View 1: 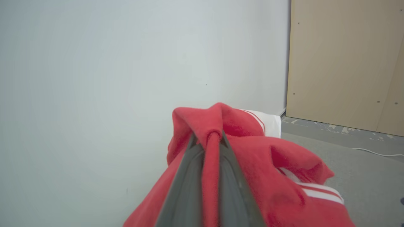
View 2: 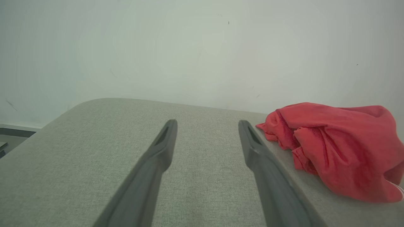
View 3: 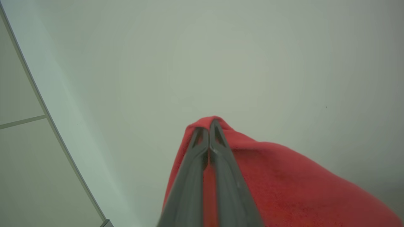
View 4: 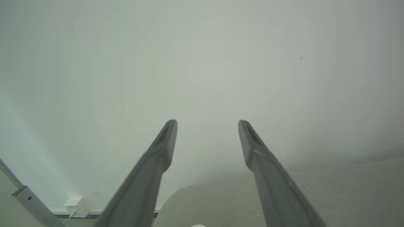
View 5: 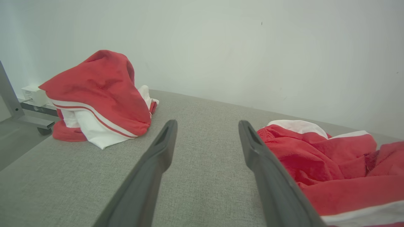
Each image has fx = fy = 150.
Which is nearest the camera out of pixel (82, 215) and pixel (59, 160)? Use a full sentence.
Between pixel (82, 215) and pixel (59, 160), the one closer to the camera is pixel (82, 215).
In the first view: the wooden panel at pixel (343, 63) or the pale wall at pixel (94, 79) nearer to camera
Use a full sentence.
Between the wooden panel at pixel (343, 63) and the pale wall at pixel (94, 79), the one closer to the camera is the pale wall.
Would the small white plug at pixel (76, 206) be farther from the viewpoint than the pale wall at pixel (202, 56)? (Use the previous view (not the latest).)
Yes
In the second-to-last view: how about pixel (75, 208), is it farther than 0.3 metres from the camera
Yes
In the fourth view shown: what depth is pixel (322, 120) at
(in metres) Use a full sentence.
Measured from the camera, pixel (322, 120) is 0.452 metres away.
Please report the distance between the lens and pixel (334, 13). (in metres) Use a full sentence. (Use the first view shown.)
The camera depth at pixel (334, 13) is 0.828 metres.
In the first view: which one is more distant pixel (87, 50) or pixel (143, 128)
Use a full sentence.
Comparing pixel (143, 128) and pixel (87, 50), the more distant object is pixel (143, 128).
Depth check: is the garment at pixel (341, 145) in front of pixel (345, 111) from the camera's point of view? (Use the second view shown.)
Yes
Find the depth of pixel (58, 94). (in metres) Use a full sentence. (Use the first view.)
Looking through the camera, pixel (58, 94) is about 0.286 metres away.
